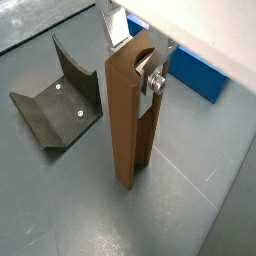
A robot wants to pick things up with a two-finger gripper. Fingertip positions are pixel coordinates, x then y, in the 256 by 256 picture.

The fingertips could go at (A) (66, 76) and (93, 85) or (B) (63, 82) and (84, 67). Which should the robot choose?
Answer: B

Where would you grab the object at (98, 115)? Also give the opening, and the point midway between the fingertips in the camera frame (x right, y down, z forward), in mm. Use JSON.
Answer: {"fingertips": [[60, 69], [72, 56]], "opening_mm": 33, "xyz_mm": [-109, -92, 290]}

